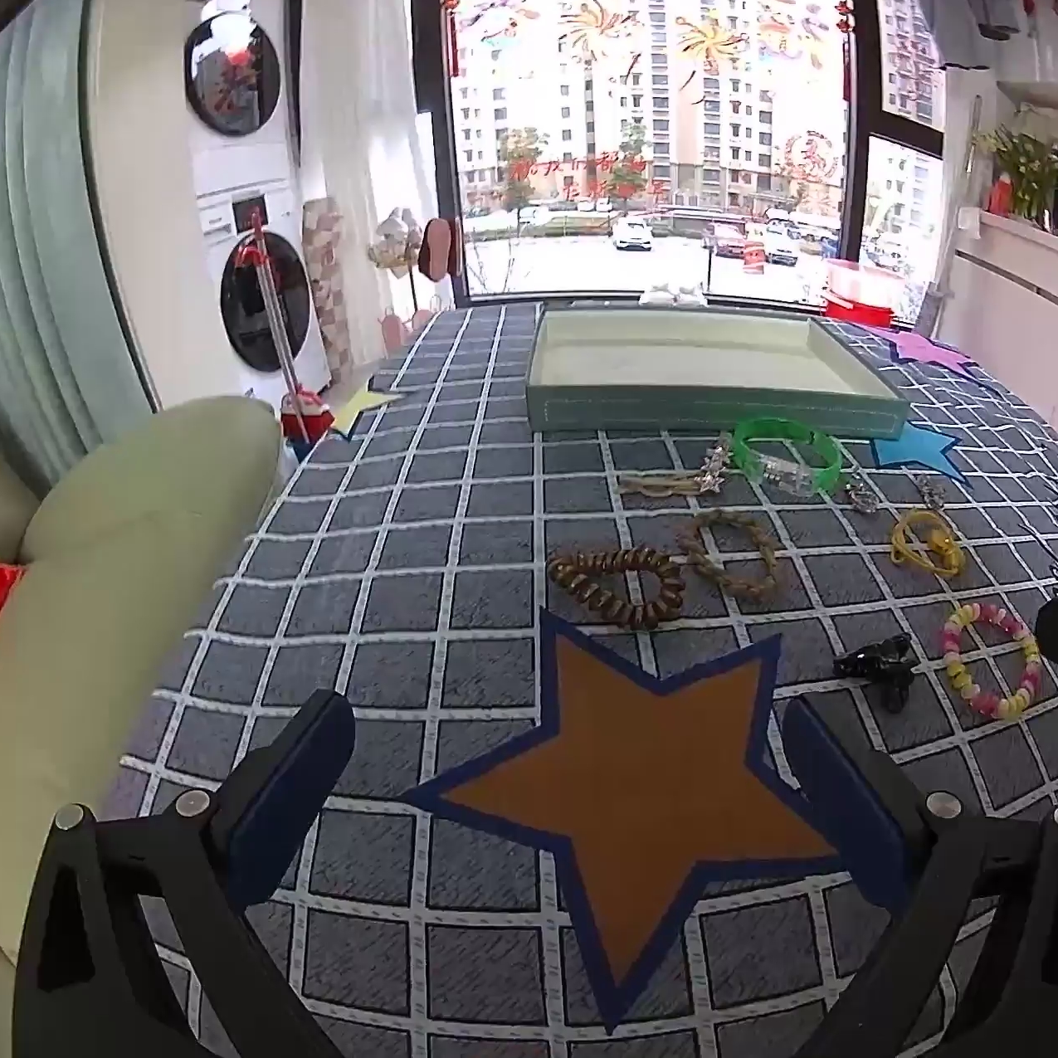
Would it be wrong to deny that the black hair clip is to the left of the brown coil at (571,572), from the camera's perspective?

No

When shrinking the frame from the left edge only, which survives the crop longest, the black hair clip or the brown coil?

The black hair clip

